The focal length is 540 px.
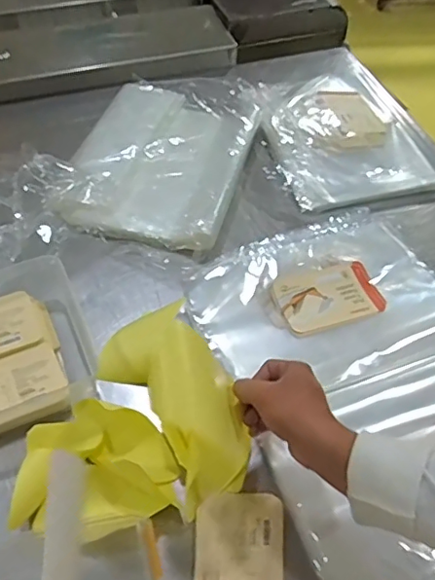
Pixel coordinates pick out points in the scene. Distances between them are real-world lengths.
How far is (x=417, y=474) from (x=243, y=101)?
0.712 meters

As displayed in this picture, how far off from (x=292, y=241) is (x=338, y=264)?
72 millimetres

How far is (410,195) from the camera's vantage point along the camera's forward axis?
867mm

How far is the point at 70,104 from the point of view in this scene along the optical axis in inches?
39.12

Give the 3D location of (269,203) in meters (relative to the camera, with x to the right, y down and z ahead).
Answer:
(0.081, -0.133, 0.869)

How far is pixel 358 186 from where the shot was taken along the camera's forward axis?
0.857 meters

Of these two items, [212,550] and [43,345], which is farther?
[43,345]

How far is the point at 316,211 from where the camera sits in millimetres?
845

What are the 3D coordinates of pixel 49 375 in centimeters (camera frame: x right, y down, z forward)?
(-19.8, 10.2, 63.3)

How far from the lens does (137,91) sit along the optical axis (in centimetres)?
99.8

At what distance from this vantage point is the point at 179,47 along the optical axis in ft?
3.774

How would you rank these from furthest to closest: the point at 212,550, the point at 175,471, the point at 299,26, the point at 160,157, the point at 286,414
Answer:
the point at 299,26, the point at 160,157, the point at 175,471, the point at 212,550, the point at 286,414

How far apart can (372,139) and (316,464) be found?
0.641m

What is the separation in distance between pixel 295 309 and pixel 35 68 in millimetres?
780

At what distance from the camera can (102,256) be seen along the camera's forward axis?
2.579ft

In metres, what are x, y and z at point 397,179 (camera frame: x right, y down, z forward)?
(0.284, -0.171, 0.874)

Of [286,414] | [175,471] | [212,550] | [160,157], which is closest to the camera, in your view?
[286,414]

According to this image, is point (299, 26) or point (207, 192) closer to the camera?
point (207, 192)

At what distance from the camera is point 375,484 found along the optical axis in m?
0.412

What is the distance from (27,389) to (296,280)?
36.9cm

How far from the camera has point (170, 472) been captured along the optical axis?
1.902ft

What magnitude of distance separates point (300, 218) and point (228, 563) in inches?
20.22
